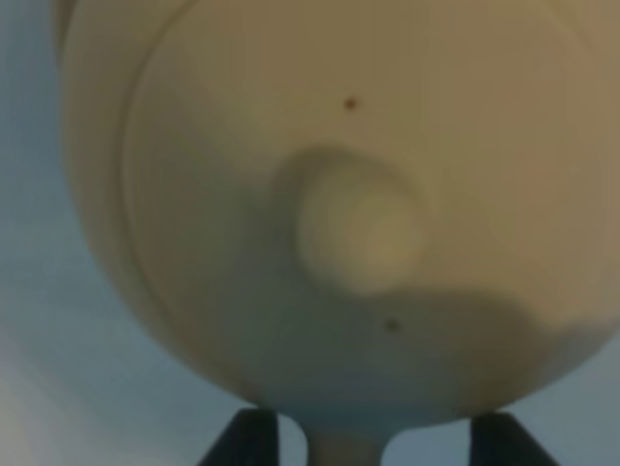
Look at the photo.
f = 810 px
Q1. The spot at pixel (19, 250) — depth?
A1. 0.176m

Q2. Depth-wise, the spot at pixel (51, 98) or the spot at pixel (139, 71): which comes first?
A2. The spot at pixel (139, 71)

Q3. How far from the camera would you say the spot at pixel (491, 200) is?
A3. 0.092m

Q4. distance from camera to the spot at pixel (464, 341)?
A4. 0.101m

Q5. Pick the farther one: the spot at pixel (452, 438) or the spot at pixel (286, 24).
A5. The spot at pixel (452, 438)

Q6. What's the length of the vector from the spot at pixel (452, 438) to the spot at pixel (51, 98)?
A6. 0.119m

